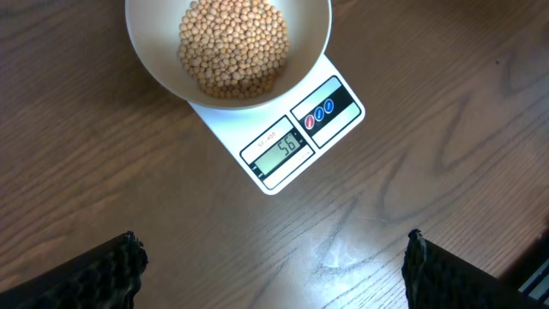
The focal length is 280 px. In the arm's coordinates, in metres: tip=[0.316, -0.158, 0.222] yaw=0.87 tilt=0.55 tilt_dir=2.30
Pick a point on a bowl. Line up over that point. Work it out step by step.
Bowl: pixel (153, 15)
Where the gripper would land: (258, 200)
Error right in the image ~ -0.098 m
Error up in the image ~ 0.169 m
Image right, in the arm's axes = (cos(yaw), sin(yaw)) = (cos(0.87), sin(0.87)) = (0.645, 0.764)
Image up, in the arm's axes = (-sin(yaw), cos(yaw)) = (-0.764, 0.645)
Move = error right * image right + error up * image up = -0.098 * (0.645, 0.764) + 0.169 * (-0.764, 0.645) = (-0.192, 0.034) m
New position = tip + move = (0.316, -0.158) + (-0.192, 0.034) = (0.124, -0.124) m
Distance to move = sqrt((-0.192)**2 + 0.034**2) = 0.195 m
Lined up before the move (within 0.02 m)? 0.195 >= 0.02, so no
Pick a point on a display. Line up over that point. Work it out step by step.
Display: pixel (286, 146)
Where the gripper would land: (258, 200)
Error right in the image ~ 0.031 m
Error up in the image ~ 0.061 m
Image right, in the arm's axes = (cos(yaw), sin(yaw)) = (cos(0.87), sin(0.87)) = (0.645, 0.764)
Image up, in the arm's axes = (-sin(yaw), cos(yaw)) = (-0.764, 0.645)
Move = error right * image right + error up * image up = 0.031 * (0.645, 0.764) + 0.061 * (-0.764, 0.645) = (-0.027, 0.063) m
New position = tip + move = (0.316, -0.158) + (-0.027, 0.063) = (0.289, -0.095) m
Distance to move = sqrt((-0.027)**2 + 0.063**2) = 0.069 m
Lined up before the move (within 0.02 m)? 0.069 >= 0.02, so no
